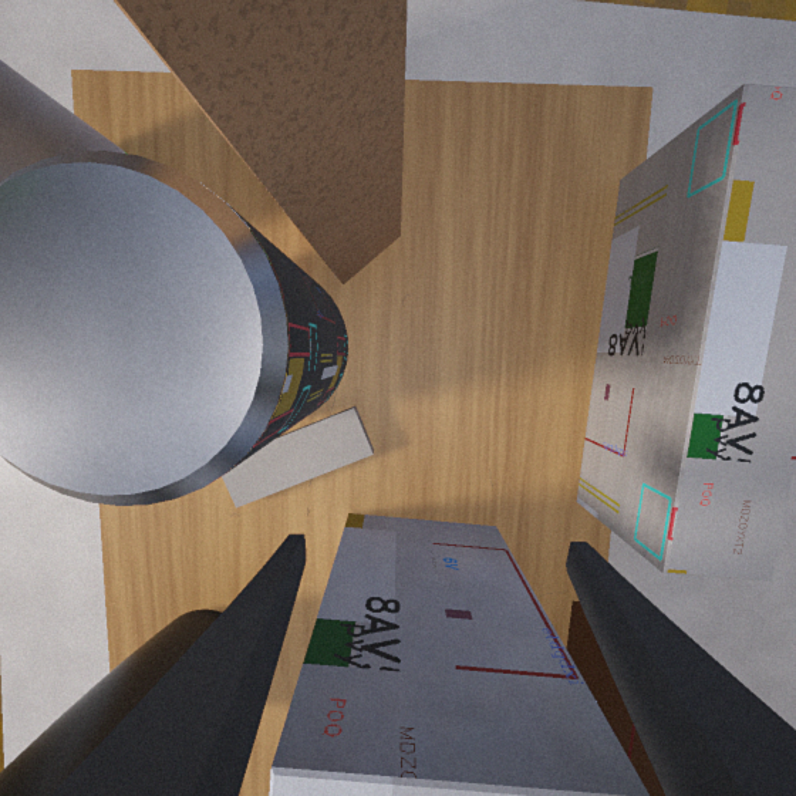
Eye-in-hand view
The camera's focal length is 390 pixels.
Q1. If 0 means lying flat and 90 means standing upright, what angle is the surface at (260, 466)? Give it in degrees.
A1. 0

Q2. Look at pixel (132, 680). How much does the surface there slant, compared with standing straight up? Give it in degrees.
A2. 7

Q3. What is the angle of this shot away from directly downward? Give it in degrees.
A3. 7

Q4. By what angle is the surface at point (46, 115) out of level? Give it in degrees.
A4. 89

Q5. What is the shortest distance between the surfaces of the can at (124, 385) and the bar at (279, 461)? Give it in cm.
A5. 0.5

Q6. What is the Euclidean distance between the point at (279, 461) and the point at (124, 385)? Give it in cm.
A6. 11.1

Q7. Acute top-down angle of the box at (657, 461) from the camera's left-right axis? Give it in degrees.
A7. 86

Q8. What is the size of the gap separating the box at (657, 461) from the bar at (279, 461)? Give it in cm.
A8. 10.4

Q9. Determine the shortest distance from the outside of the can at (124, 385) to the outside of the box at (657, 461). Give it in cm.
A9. 11.9

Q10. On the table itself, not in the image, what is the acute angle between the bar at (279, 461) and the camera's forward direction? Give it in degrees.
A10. 69

